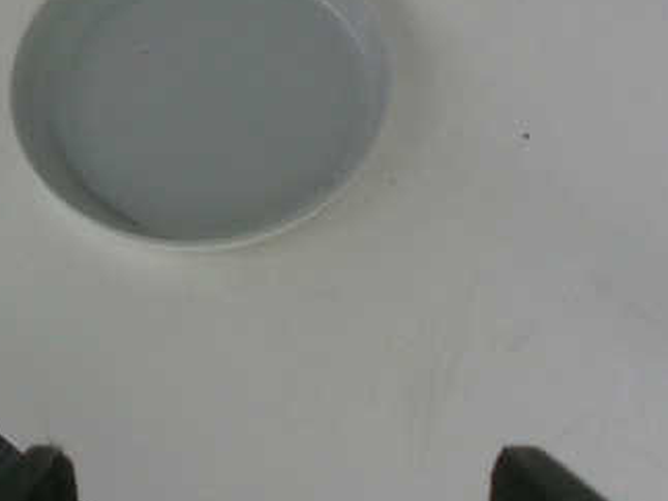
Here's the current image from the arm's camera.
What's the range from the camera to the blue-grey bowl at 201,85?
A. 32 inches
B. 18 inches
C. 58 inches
B
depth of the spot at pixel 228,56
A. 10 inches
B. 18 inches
B
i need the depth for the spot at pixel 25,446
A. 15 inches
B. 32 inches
A
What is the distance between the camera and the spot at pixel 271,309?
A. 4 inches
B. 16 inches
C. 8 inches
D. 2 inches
B
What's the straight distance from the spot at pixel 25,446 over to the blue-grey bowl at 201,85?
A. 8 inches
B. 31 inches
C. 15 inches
A
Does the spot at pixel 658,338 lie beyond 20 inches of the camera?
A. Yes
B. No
B
